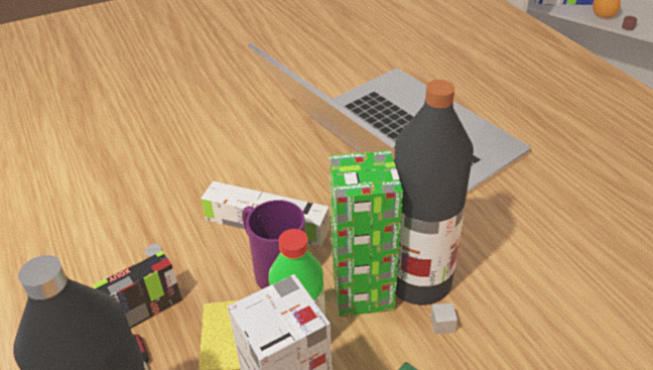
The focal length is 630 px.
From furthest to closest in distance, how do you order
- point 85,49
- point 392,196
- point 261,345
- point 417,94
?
1. point 85,49
2. point 417,94
3. point 392,196
4. point 261,345

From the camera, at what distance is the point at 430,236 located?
2.412 ft

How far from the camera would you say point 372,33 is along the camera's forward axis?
1363 millimetres

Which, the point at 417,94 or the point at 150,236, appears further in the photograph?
the point at 417,94

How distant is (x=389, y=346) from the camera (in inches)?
30.72

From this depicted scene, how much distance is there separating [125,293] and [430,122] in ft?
1.378

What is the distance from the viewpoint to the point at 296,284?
1.947ft

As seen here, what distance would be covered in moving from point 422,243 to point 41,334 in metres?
0.420

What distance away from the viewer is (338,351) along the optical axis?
778mm

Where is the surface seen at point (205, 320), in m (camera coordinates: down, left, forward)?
(0.163, 0.146, 0.771)

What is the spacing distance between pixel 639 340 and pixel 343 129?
0.498m

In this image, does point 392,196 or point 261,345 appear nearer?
point 261,345

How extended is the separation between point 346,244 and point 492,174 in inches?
14.69

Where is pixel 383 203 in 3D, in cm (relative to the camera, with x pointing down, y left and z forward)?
(2.0, -6.3, 68.5)

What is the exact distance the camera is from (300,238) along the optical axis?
2.188 ft

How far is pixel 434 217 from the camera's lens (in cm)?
71.4

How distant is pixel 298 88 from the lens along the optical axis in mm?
943
